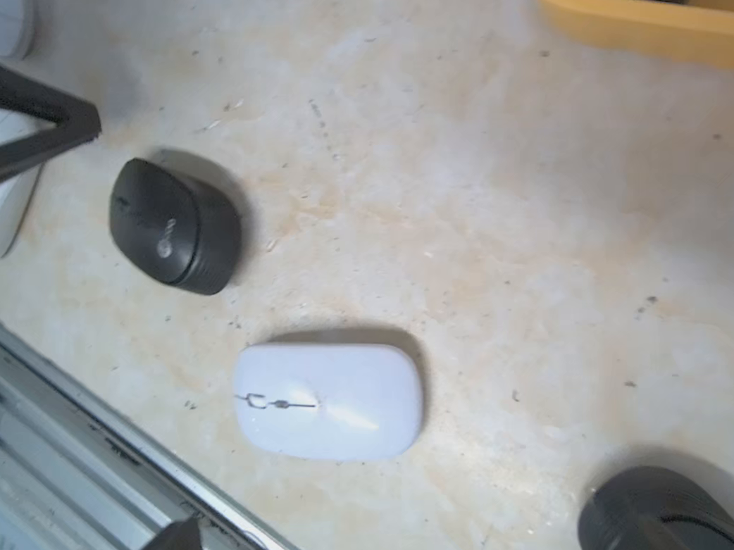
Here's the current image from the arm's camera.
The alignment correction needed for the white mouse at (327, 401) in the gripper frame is 45 mm left and 79 mm down.
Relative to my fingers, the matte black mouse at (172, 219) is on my left.
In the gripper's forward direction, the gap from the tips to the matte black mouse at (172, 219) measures 168 mm.
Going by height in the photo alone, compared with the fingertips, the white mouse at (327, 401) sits higher.
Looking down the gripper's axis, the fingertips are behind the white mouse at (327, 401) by 118 mm.
